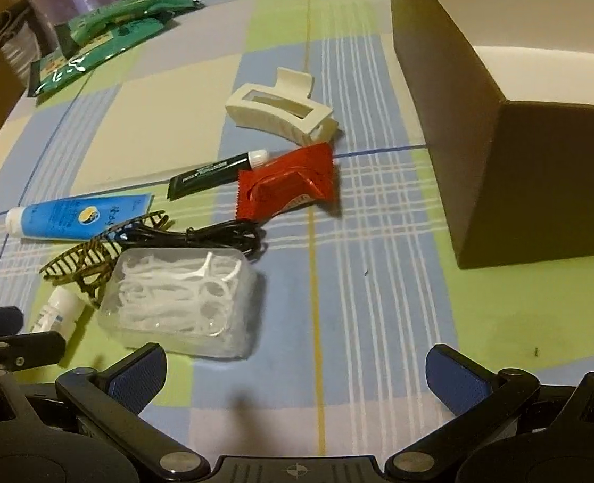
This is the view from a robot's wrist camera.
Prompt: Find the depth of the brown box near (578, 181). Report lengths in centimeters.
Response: 14.8 cm.

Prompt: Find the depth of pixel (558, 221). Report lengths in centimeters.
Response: 17.6 cm.

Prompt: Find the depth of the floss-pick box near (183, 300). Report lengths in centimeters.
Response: 21.1 cm.

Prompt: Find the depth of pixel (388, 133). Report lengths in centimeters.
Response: 29.0 cm.

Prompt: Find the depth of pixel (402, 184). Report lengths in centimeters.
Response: 26.2 cm.

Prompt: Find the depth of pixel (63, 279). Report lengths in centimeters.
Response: 25.9 cm.

